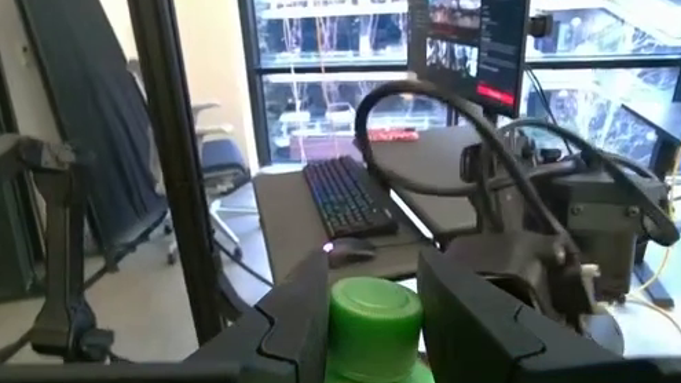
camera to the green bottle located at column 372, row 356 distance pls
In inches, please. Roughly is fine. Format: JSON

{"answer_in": 4}

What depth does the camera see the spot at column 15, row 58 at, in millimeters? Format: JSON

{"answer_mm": 2238}

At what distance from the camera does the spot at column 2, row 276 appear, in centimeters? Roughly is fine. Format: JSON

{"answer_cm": 238}

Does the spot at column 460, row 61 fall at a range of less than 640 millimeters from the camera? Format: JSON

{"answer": false}

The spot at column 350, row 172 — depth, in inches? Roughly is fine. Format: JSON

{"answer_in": 51}

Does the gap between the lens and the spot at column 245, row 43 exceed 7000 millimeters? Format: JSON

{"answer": false}

